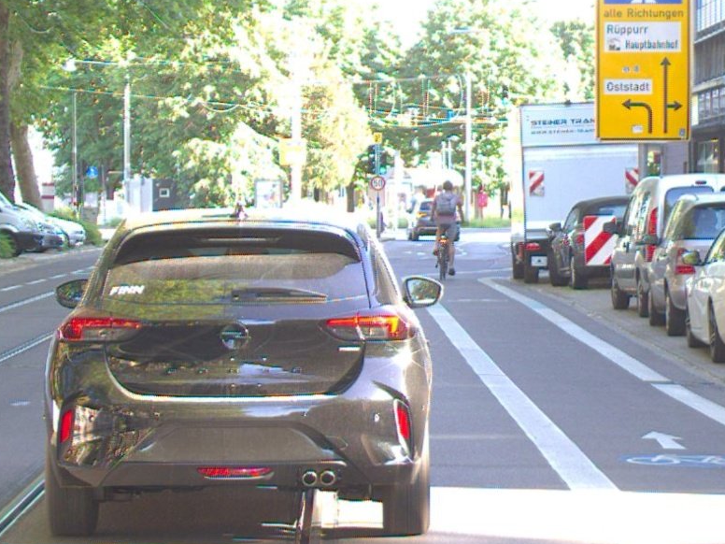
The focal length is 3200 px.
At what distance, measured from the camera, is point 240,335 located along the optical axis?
13.2 m

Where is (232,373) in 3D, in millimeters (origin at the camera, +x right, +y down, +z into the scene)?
(-538, 418, 13253)

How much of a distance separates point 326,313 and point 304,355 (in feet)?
0.70

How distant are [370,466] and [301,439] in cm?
31

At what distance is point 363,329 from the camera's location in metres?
13.4

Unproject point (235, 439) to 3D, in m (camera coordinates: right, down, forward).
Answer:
(-0.52, 0.69, 13.19)

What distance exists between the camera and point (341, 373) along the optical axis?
13.2 m

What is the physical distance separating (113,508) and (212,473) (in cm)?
66

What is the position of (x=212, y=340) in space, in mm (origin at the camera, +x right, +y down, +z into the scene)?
(-624, 283, 13292)

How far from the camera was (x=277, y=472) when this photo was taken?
1312cm

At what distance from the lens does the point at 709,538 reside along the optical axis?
14126 mm

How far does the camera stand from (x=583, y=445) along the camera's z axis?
763 inches

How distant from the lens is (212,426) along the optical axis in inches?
519

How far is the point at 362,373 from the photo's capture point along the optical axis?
13.2 m

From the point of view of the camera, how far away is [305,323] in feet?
43.8
